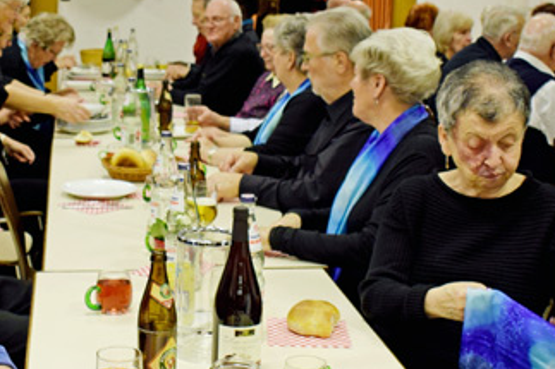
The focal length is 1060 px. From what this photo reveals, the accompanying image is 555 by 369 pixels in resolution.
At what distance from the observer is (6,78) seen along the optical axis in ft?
19.1

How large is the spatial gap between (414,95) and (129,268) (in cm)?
103

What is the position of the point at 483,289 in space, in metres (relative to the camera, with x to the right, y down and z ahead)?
(0.45, 0.23, 2.37)

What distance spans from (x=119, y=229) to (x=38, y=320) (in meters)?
0.95

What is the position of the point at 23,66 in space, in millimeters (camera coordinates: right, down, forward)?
(-1632, -761, 6712)

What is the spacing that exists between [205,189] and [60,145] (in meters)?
1.66

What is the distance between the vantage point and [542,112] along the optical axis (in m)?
5.51

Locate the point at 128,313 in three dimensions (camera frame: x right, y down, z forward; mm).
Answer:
(-350, 301, 2461)

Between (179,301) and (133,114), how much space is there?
376cm

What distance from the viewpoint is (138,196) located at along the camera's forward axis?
3836 millimetres

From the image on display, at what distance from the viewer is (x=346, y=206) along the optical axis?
10.8 feet

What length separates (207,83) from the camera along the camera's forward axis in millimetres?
6737

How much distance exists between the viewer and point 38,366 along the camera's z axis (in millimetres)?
2139

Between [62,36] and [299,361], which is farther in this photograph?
[62,36]

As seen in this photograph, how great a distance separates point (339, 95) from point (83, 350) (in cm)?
197

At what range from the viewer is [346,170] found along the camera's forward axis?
11.7 feet

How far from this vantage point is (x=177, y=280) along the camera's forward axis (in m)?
2.39

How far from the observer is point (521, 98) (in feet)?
8.63

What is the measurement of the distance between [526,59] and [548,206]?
315 centimetres
